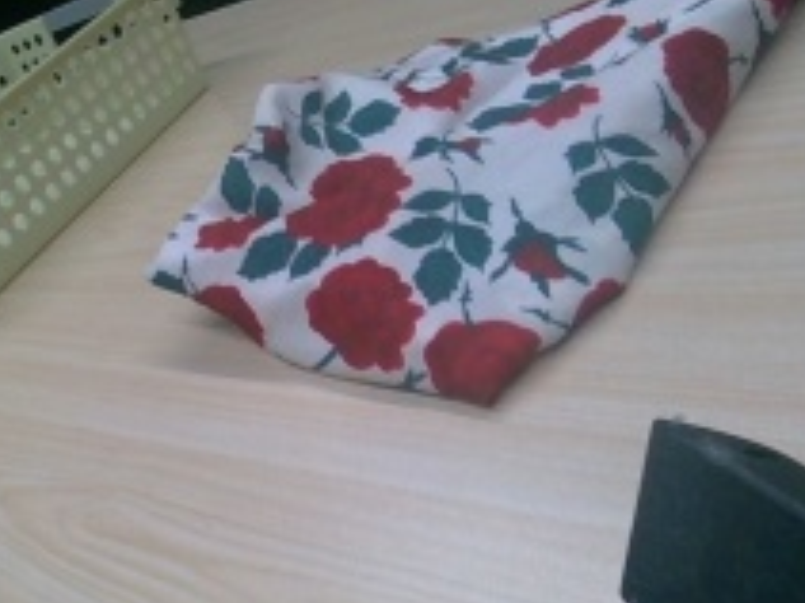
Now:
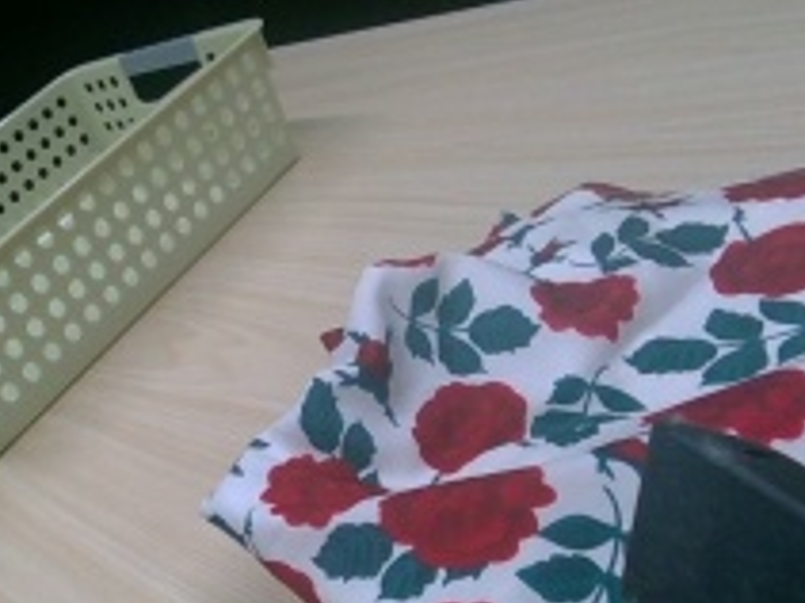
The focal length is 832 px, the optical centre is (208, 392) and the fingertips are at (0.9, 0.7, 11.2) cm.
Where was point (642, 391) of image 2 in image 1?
[479, 133]
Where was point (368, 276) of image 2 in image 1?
[266, 91]
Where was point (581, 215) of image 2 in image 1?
[434, 56]
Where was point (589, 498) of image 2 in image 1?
[436, 177]
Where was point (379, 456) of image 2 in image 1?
[284, 207]
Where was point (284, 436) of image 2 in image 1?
[209, 207]
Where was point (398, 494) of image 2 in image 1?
[298, 209]
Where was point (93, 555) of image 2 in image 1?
[56, 364]
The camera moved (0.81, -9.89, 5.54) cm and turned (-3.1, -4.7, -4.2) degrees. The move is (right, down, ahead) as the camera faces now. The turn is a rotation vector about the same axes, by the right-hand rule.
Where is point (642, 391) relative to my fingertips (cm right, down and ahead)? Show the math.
Same point in image 1: (479, 133)
Lens distortion: small
Corrected for the turn = (479, 133) rotated by (3.1, 4.7, 4.2) degrees = (584, 98)
Disparity in y = 98 - 391 = -293 px
Pixels from centre = 98 - 392 = -294 px
Depth = (focal length * move down - pixels from centre * move ahead) / disparity = (832 * (-9.89) - (-294) * 5.54) / (-293) = (-8228.48 - (-1628.76)) / (-293) = -6599.72 / (-293) = 22.5 cm
Right of the camera = (x - centre x) * depth / focal length = (642 - 208) * 22.5 / 832 = 11.7 cm
Down from the camera = (y - centre y) * depth / focal length = (391 - 392) * 22.5 / 832 = 0.0 cm
Offset = (right, down, depth) - fingertips = (11.7, 0.0, 22.5) - (0.9, 0.7, 11.2) = (10.8, -0.7, 11.3) cm
Between the fingers? no
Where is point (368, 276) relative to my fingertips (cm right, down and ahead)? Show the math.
Same point in image 1: (266, 91)
Lens distortion: small
Corrected for the turn = (266, 91) rotated by (3.1, 4.7, 4.2) degrees = (361, 43)
Disparity in y = 43 - 276 = -233 px
Pixels from centre = 43 - 392 = -349 px
Depth = (focal length * move down - pixels from centre * move ahead) / disparity = (832 * (-9.89) - (-349) * 5.54) / (-233) = (-8228.48 - (-1933.46)) / (-233) = -6295.02 / (-233) = 27.0 cm
Right of the camera = (x - centre x) * depth / focal length = (368 - 208) * 27.0 / 832 = 5.2 cm
Down from the camera = (y - centre y) * depth / focal length = (276 - 392) * 27.0 / 832 = -3.8 cm
Offset = (right, down, depth) - fingertips = (5.2, -3.8, 27.0) - (0.9, 0.7, 11.2) = (4.3, -4.5, 15.8) cm
Between the fingers? no
